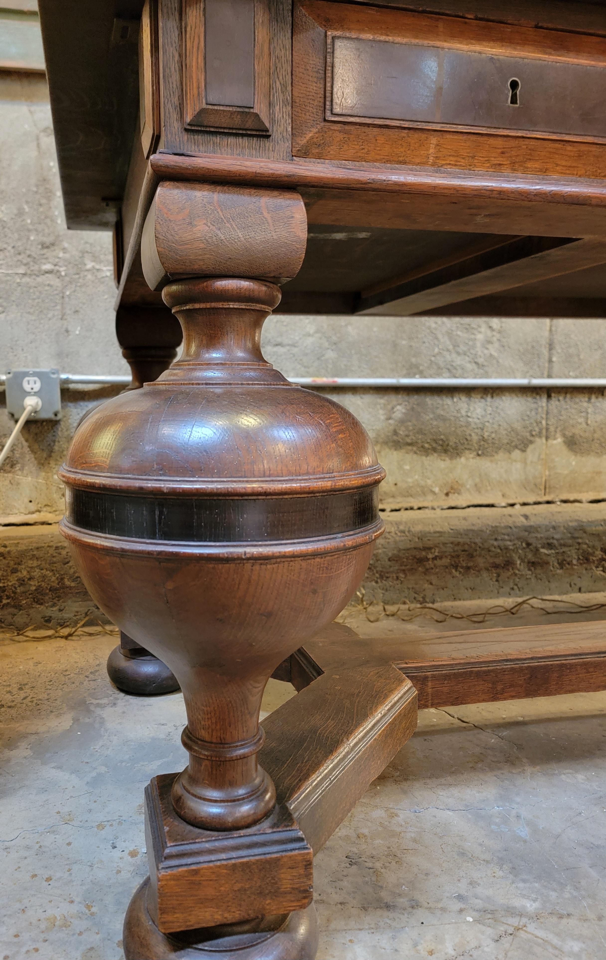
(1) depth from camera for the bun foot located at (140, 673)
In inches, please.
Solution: 54.5
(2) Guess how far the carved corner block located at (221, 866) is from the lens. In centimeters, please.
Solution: 68.3
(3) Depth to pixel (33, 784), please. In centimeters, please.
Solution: 109.9
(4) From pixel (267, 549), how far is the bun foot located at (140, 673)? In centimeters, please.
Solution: 81.6
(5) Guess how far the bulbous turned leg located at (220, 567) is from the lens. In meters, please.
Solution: 0.630
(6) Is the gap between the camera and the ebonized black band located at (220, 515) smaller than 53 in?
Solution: Yes
